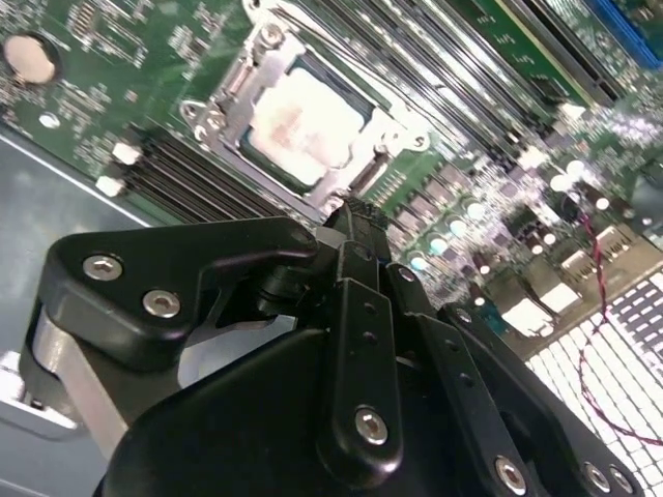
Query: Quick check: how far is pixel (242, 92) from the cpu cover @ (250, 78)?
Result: The distance is about 0.007 m.
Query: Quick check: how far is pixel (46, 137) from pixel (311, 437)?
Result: The distance is about 0.211 m.
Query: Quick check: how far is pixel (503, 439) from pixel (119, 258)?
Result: The distance is about 0.076 m.
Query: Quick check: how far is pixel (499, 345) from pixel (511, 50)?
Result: The distance is about 0.119 m.
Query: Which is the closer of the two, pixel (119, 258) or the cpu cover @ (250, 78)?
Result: Pixel (119, 258) is nearer the lens.
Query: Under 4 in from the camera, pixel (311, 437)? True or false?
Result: true
